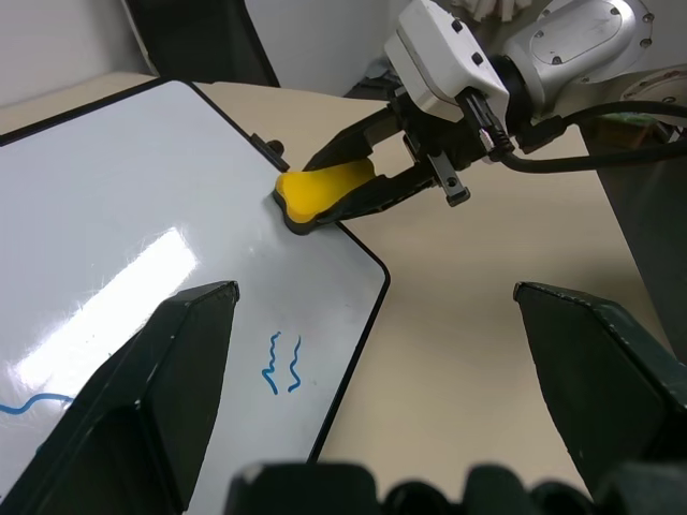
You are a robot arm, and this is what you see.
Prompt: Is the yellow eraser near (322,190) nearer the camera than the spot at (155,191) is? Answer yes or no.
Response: No.

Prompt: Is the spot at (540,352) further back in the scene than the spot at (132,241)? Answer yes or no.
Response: No.

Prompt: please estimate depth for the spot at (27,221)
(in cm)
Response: 17.1 centimetres.

